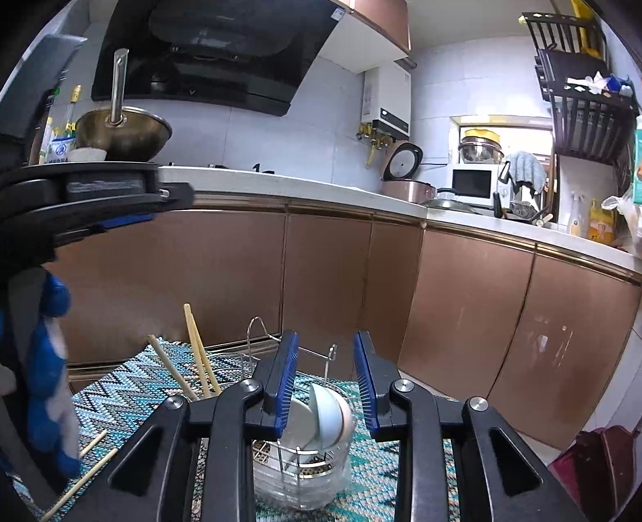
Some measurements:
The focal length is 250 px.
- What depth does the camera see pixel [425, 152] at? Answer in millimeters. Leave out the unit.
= 1431
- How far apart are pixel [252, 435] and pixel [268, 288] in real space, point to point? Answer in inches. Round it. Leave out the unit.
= 20
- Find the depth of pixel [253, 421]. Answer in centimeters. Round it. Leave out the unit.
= 6
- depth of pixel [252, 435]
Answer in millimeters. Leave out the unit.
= 59
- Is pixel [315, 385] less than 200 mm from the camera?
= yep
